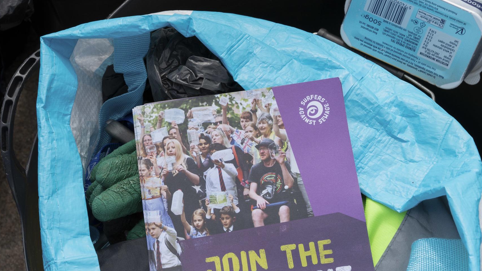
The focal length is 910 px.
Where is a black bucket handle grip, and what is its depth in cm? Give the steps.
Position in the image: (8, 130)
Opposite edges: (20, 213), (32, 53)
Apparent span = √((32 - 20)² + (213 - 53)²) = 160 px
Actual span ≈ 12.0 cm
Depth = focal length × actual span / apparent span = 910 × 12.0 / 160 = 68.2 cm
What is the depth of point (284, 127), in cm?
64.7
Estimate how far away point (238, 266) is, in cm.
61.6
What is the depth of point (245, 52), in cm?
67.6
